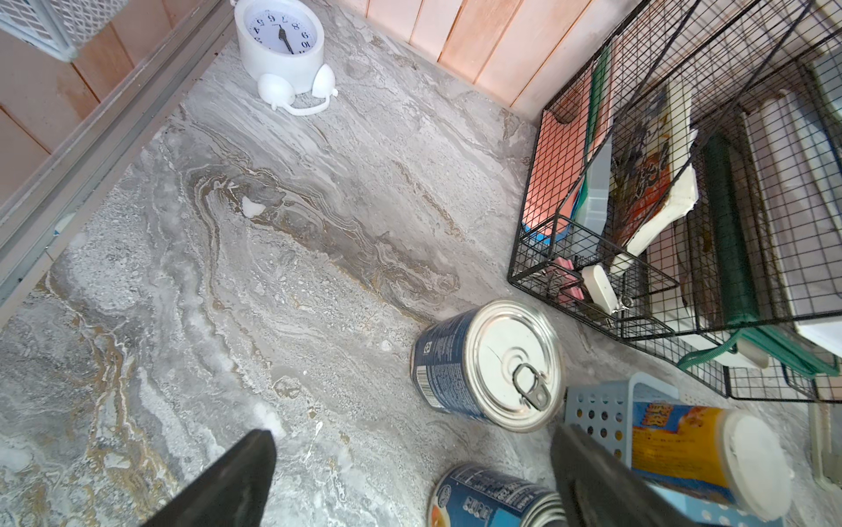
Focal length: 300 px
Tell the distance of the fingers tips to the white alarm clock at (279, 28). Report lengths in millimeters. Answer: It measures 390mm.
